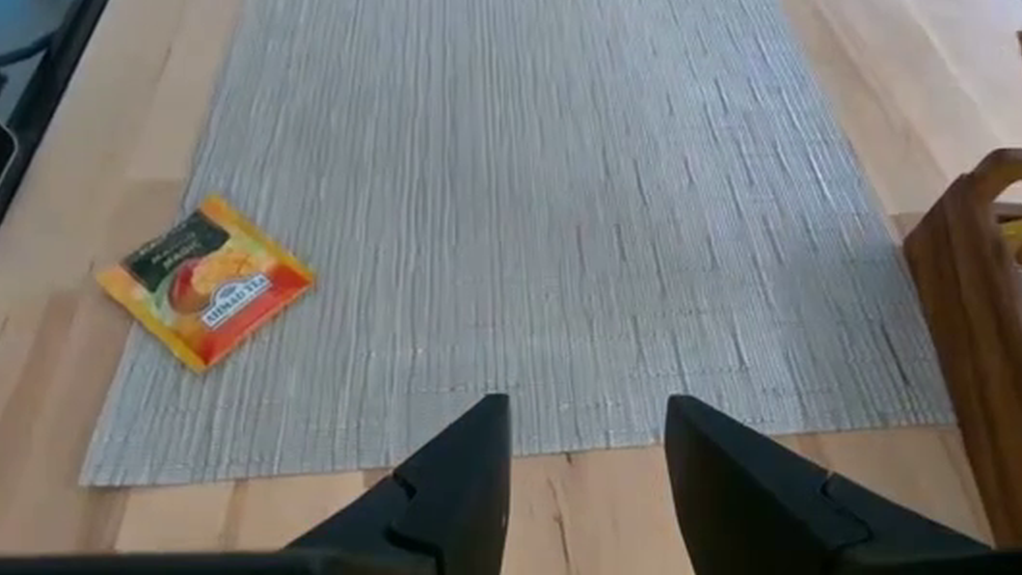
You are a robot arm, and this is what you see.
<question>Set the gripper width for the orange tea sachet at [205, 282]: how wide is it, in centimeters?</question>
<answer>Something like 6.4 centimeters.</answer>
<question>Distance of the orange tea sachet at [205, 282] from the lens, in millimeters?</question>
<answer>Its depth is about 282 millimeters.</answer>
